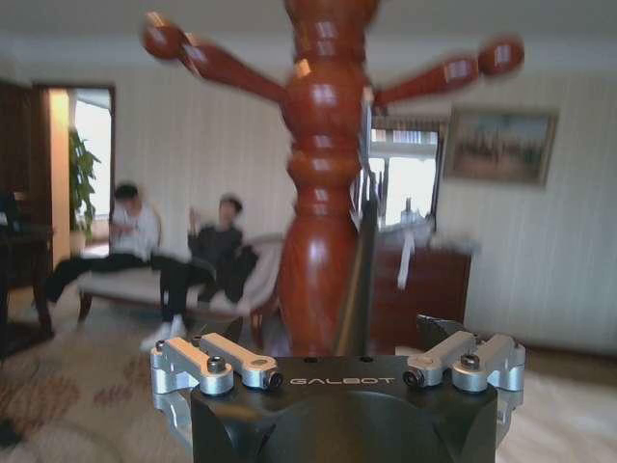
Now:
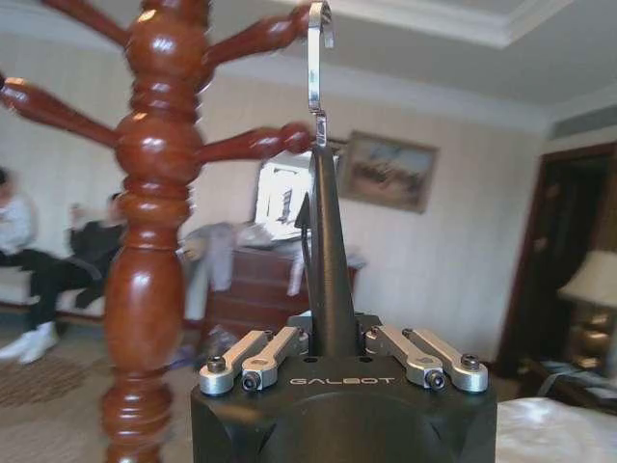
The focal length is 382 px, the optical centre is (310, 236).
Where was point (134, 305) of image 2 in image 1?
[312, 276]
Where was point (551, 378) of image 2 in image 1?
out of view
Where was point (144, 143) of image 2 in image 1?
[313, 94]
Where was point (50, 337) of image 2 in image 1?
[181, 330]
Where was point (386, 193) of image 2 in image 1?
[497, 170]
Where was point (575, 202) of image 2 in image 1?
out of view
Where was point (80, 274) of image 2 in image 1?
[200, 272]
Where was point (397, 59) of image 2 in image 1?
[503, 18]
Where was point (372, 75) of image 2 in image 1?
[473, 43]
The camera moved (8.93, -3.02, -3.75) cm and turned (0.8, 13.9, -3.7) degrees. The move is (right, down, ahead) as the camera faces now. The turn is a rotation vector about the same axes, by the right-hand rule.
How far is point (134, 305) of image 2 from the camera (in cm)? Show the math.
Match in image 1: (312, 276)
Lens distortion: small
Without the rotation = (312, 276) rotated by (-0.8, -13.9, 3.7) degrees = (215, 280)
Disparity in x = 215 − 134 = 81 px
Pixels from centre = 215 − 310 = -95 px
Depth = (focal length × move right − pixels from centre × move ahead) ÷ disparity = (382 × 8.93 − (-95) × (-3.75)) ÷ 81 = (3411.26 − 356.25) ÷ 81 = 3055.01 ÷ 81 = 37.7 cm
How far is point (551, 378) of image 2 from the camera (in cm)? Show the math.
Match in image 1: out of view, so can't triangulate
Estimated depth ≈ 212.4 cm
